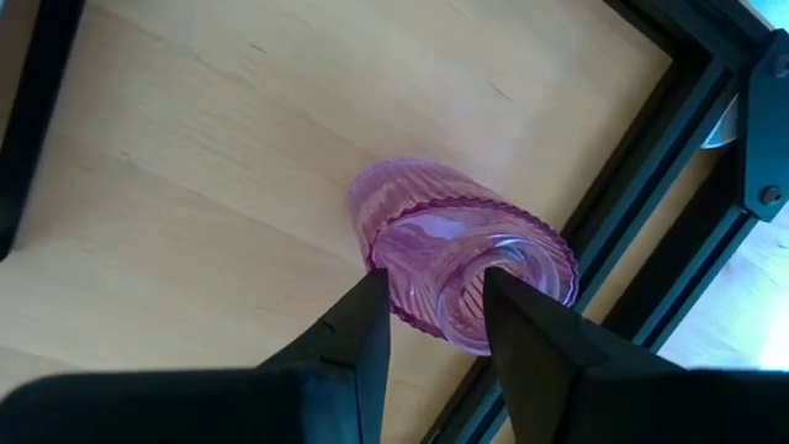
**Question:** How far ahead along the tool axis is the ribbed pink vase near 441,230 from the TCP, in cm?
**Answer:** Estimated 0.6 cm.

